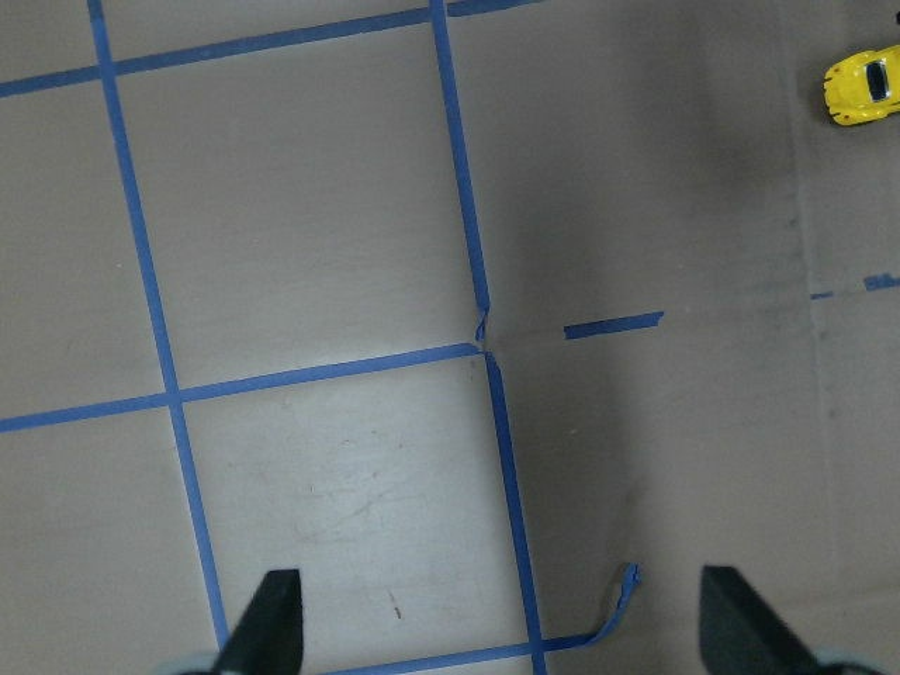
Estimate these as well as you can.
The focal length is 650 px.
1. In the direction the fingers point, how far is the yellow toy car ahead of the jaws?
11.4 in
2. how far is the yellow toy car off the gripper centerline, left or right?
10.2 in to the right
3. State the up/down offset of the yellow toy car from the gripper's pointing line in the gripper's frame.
7.8 in up
